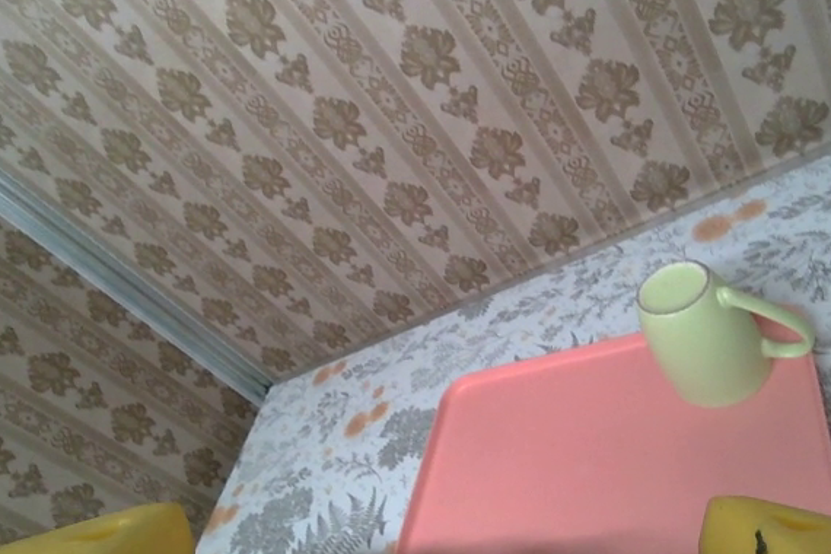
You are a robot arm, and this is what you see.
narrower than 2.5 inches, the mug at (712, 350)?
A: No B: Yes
A
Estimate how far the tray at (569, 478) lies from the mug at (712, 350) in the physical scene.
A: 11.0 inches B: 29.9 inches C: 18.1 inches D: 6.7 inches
D
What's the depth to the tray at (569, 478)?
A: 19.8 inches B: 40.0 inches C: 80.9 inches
A
